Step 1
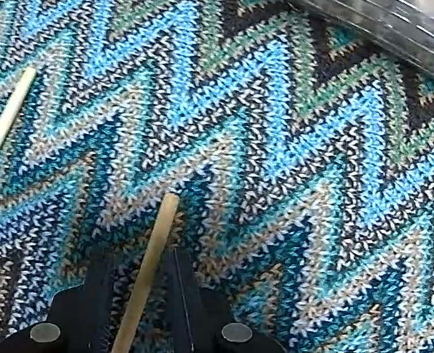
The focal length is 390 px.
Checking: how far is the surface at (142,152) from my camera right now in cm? 14.2cm
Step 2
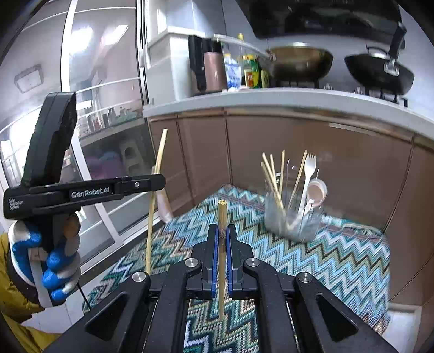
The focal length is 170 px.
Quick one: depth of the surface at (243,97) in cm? 44.3cm
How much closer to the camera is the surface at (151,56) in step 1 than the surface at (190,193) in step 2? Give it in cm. 69.9cm
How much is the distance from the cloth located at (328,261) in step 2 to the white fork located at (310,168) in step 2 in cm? 21.7cm
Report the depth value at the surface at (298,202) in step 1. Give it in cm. 13.6cm
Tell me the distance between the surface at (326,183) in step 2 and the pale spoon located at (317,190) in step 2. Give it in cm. 12.4cm
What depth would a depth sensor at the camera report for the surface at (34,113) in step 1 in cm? 14.7cm
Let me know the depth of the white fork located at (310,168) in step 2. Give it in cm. 34.0cm
